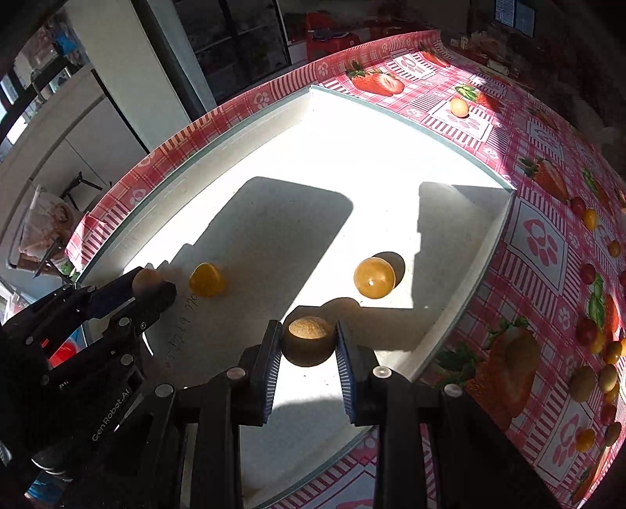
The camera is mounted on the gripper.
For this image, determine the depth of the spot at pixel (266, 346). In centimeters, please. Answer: Somewhere near 9.5 centimeters.
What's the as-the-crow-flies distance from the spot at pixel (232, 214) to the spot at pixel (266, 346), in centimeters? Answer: My estimate is 11.2 centimeters.
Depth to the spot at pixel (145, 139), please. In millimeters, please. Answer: I'd estimate 899 millimeters.
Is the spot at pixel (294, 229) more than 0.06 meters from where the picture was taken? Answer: Yes.
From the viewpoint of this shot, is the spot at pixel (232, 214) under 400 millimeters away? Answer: Yes.
